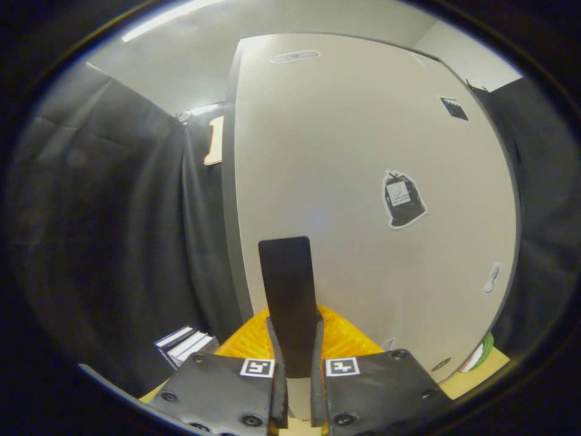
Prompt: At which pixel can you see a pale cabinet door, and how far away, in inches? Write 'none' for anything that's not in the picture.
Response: (x=344, y=169), 5.5 in

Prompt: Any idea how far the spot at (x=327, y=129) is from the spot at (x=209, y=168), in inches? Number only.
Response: 32.6

